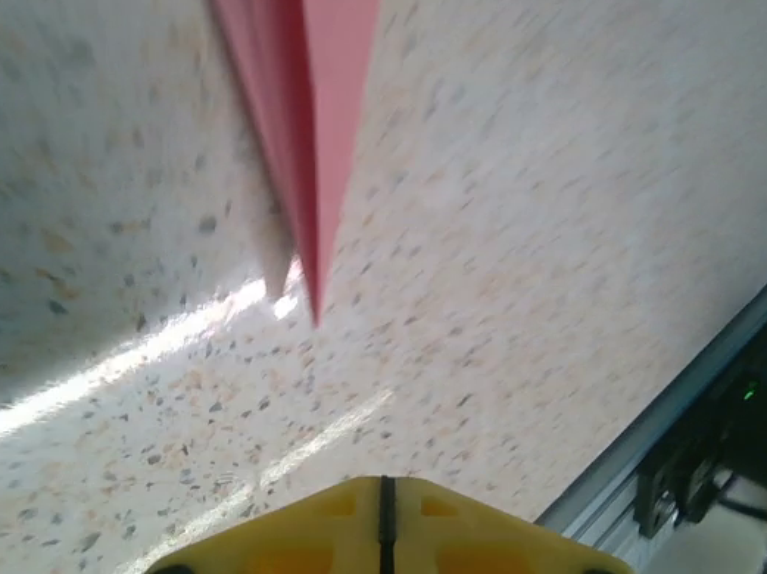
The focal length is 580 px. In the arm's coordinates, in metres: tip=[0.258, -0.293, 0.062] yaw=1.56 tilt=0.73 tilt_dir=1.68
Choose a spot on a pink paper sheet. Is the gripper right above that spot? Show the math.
Pink paper sheet: at (296, 3)
Where the gripper would land: (235, 381)
Offset right in the image ≈ 0.020 m
Offset up in the image ≈ 0.077 m
Image right, in the arm's axes = (cos(yaw), sin(yaw)) = (cos(1.56), sin(1.56)) = (0.011, 1.000)
Image up, in the arm's axes = (-sin(yaw), cos(yaw)) = (-1.000, 0.011)
Move = offset right × image right + offset up × image up = 0.020 × (0.011, 1.000) + 0.077 × (-1.000, 0.011) = (-0.077, 0.021) m
New position = tip + move = (0.258, -0.293) + (-0.077, 0.021) = (0.181, -0.272) m
Distance to move = √((-0.077)² + 0.021²) = 0.080 m
Lined up (within 0.02 m)? 0.080 ≥ 0.02, so no
